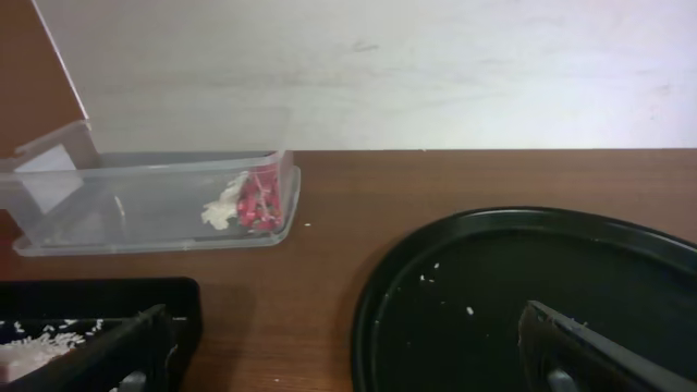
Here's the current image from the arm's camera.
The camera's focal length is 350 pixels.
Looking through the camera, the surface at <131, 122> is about 0.641 m away.
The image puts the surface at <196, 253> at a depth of 0.397 m.
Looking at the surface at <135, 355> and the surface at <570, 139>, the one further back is the surface at <570, 139>.
